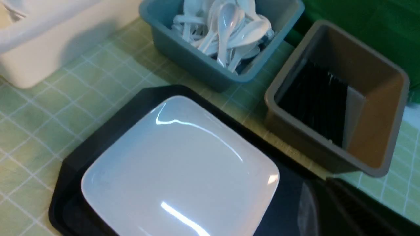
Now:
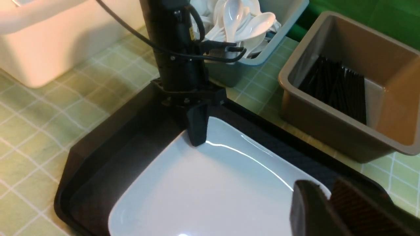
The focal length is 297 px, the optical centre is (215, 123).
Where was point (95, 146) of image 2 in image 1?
[86, 159]
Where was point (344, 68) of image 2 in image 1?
[330, 75]
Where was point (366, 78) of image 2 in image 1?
[349, 86]
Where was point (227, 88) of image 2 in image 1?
[215, 94]
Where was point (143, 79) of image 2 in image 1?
[133, 81]
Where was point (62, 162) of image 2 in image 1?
[54, 170]
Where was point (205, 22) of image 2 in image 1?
[198, 23]
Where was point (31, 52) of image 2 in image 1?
[21, 61]
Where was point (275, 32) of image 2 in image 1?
[268, 39]
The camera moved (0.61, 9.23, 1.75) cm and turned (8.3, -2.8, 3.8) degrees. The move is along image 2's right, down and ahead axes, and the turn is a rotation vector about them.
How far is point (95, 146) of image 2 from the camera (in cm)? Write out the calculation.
Same point in image 1: (86, 159)
Lens distortion: small
With the camera's turn undone = (86, 159) rotated by (-8.3, 2.8, -3.8) degrees = (103, 211)
Parallax in y = 211 - 146 = 65 px
Pixels from centre = 211 - 123 = 88 px
Depth = (focal length * move down - pixels from centre * move ahead) / parallax = (297 * 9.23 - 88 * 1.75) / 65 = (2741.31 - 154) / 65 = 2587.31 / 65 = 39.8 cm
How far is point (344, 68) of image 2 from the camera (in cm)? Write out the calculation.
Same point in image 1: (330, 75)
Lens distortion: small
With the camera's turn undone = (330, 75) rotated by (-8.3, 2.8, -3.8) degrees = (343, 110)
Parallax in y = 110 - 68 = 42 px
Pixels from centre = 110 - 123 = -13 px
Depth = (focal length * move down - pixels from centre * move ahead) / parallax = (297 * 9.23 - (-13) * 1.75) / 42 = (2741.31 - (-22.75)) / 42 = 2764.06 / 42 = 65.8 cm
